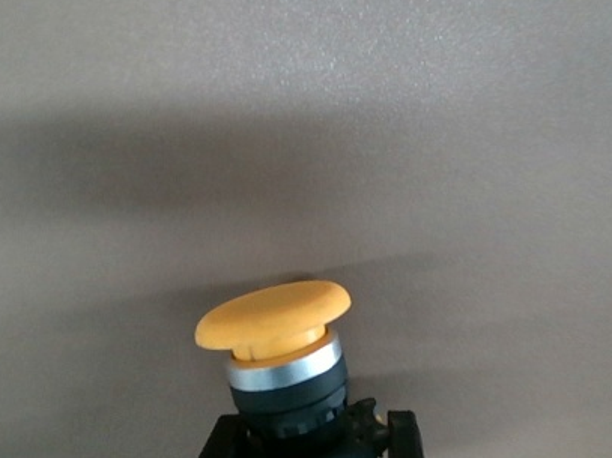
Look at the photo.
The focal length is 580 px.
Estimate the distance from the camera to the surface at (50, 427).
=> 17.3 cm
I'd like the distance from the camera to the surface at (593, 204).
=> 16.9 cm
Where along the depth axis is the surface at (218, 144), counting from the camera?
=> 16.0 cm
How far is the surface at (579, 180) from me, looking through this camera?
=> 16.7 cm
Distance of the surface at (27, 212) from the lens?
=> 16.1 cm
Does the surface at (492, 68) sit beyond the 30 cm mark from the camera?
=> no
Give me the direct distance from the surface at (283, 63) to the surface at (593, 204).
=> 10.0 cm
